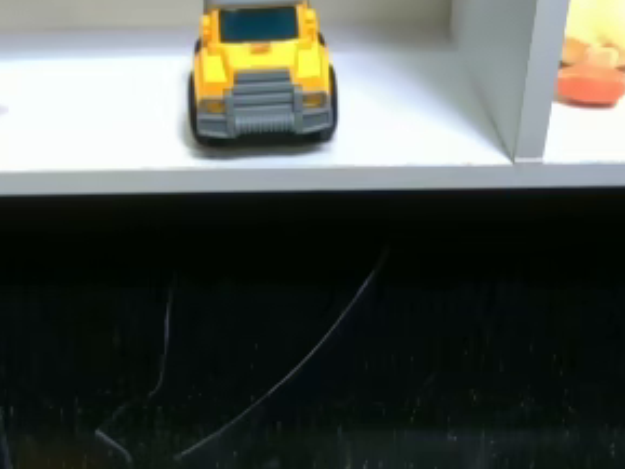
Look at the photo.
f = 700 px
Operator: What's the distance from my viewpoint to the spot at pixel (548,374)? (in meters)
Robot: Roughly 0.322 meters.
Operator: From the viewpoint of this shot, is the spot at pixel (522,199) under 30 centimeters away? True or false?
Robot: false
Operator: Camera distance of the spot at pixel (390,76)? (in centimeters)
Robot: Depth: 37.5 centimeters.
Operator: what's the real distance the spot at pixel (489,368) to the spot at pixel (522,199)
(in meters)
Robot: Best guess: 0.160 meters.
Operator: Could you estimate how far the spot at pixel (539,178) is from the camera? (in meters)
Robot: That's 0.293 meters.
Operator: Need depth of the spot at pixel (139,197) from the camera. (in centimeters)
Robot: 45.7 centimeters.
